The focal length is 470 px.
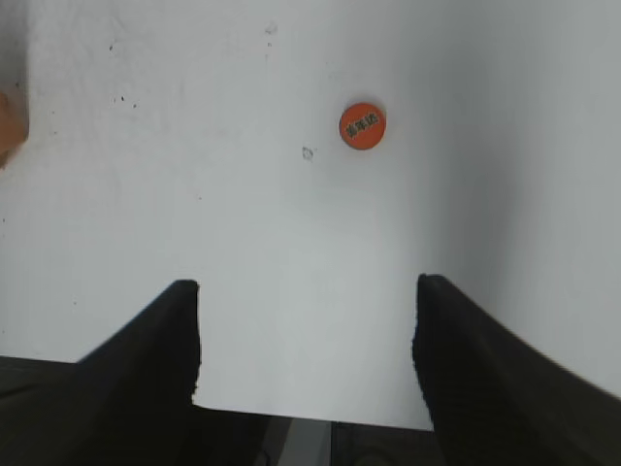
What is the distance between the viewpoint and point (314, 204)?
1.028 ft

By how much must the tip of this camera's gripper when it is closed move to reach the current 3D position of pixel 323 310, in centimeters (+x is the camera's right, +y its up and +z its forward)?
(0.8, -3.8, 19.9)

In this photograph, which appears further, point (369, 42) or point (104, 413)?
point (369, 42)

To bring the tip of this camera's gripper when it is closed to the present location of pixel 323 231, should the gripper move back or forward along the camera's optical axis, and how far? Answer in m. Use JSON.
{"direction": "forward", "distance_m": 0.193}

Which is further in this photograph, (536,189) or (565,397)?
(536,189)

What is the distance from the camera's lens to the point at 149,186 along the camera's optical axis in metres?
0.326

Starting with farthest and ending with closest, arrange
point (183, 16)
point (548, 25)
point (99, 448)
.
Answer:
point (183, 16) > point (548, 25) > point (99, 448)

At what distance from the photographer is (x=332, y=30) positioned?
301mm

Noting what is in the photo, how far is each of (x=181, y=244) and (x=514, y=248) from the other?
0.716 ft

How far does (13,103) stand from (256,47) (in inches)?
6.91

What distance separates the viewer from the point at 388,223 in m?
0.309

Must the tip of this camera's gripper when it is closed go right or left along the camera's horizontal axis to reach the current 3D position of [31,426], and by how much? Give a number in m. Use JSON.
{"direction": "left", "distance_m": 0.036}

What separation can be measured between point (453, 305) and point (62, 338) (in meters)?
0.331

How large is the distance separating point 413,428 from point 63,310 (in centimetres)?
25.8

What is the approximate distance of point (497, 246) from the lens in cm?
30.1

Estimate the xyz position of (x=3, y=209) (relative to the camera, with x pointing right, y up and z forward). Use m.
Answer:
(-0.220, 0.004, 0.341)

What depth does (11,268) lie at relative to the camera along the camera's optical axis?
0.345 meters

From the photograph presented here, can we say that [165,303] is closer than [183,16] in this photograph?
Yes

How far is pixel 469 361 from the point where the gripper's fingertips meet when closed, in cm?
4.6

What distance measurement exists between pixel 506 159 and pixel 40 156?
0.312 m

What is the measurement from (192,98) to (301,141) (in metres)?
0.078

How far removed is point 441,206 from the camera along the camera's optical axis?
303mm

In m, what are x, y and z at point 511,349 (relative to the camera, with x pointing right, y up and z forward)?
(0.035, -0.024, 0.085)

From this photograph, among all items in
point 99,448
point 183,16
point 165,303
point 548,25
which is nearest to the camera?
point 99,448

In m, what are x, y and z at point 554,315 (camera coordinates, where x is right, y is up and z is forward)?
(0.152, -0.063, 0.301)

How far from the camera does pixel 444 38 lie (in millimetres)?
294

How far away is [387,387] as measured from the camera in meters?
0.320
